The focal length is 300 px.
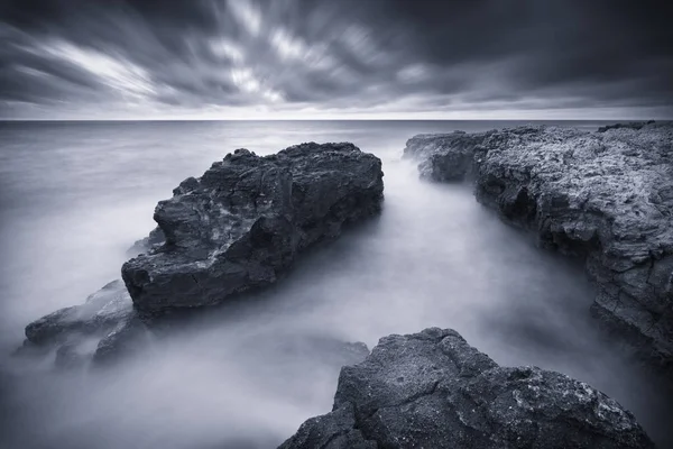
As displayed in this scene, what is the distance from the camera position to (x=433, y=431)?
150 inches

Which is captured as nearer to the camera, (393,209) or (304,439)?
(304,439)

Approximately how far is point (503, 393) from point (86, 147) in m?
71.4

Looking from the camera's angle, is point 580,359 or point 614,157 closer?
point 580,359

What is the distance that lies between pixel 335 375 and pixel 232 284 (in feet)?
13.1

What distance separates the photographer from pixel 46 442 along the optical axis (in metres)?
6.99

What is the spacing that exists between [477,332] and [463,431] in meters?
5.66

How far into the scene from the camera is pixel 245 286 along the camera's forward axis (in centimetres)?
938

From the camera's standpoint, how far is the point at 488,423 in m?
3.72

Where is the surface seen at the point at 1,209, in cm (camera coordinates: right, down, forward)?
(-2325, -105, 2089)

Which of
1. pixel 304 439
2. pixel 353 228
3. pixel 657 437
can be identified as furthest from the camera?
pixel 353 228

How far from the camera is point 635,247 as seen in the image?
689 centimetres

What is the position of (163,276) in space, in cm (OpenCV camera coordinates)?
(-463, 139, 803)

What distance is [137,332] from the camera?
8.55 m

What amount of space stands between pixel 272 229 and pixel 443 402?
667 centimetres

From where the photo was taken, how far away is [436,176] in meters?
18.0

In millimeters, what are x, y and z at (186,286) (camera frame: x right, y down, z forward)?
(-4157, 1728, 8352)

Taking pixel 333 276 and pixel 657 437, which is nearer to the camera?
pixel 657 437

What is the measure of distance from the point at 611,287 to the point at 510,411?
586cm

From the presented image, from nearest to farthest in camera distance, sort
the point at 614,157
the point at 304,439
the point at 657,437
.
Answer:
the point at 304,439 < the point at 657,437 < the point at 614,157

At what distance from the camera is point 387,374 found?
4.73 metres

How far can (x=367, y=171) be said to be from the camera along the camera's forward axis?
508 inches

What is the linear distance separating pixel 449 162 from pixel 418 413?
15.9m
